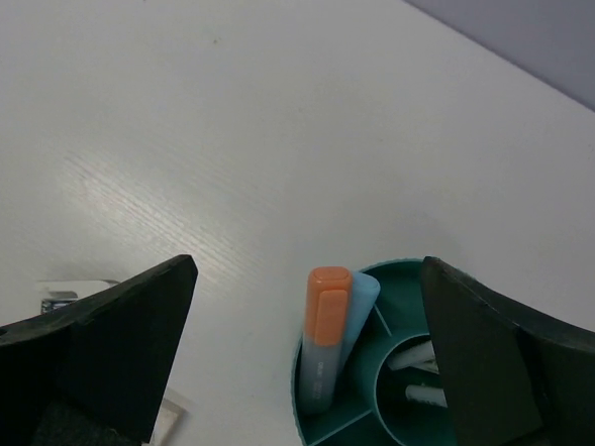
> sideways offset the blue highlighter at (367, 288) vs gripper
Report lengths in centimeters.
Probably 3.1 centimeters right.
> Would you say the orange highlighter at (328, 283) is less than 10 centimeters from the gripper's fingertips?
yes
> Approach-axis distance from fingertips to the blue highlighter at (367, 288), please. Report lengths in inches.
Around 1.1 inches forward.
